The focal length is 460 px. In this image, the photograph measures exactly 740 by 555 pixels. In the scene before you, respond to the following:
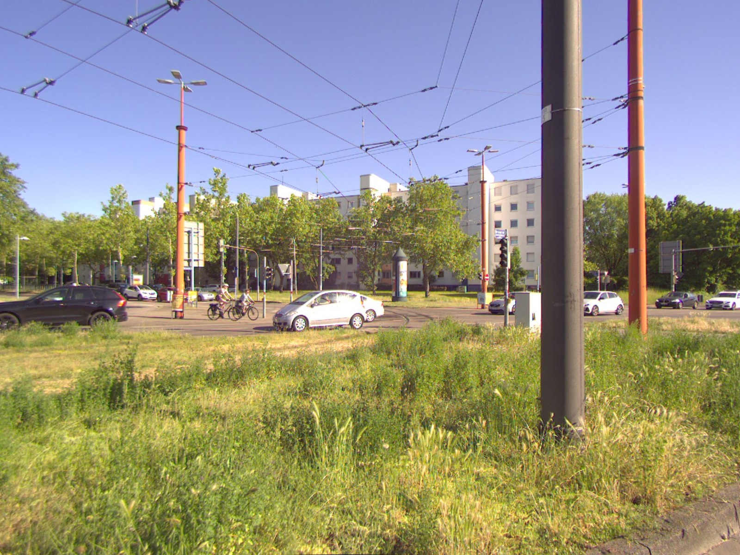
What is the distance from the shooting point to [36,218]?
7146 centimetres

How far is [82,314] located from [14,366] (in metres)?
10.0

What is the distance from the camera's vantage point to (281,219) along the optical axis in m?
59.2

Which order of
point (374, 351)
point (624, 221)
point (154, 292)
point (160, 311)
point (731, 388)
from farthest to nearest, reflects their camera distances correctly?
1. point (154, 292)
2. point (160, 311)
3. point (624, 221)
4. point (374, 351)
5. point (731, 388)

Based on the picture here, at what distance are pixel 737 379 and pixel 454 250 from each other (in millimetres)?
59231

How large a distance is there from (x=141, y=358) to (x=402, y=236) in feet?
170

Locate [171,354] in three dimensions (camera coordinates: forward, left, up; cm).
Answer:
(957, 425, -159)

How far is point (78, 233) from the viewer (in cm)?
6542

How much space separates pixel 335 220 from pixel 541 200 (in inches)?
2319

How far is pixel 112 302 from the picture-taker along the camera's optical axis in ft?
55.1

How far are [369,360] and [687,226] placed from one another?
73.0 meters

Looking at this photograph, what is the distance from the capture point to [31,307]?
15604mm

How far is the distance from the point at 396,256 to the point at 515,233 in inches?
1587

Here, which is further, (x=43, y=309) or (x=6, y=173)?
(x=6, y=173)

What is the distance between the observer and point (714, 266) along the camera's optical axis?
68.8 meters

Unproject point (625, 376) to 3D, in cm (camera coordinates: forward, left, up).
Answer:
(598, -325, -122)

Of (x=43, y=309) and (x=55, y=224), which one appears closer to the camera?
(x=43, y=309)

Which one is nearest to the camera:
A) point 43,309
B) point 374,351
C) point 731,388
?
point 731,388

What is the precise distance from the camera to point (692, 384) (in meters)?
5.44

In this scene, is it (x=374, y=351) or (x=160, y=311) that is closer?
(x=374, y=351)

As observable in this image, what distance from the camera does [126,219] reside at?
190 feet

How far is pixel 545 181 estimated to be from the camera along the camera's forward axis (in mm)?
3694

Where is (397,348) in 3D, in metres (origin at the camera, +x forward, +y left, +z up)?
(8.87, -0.54, -1.32)
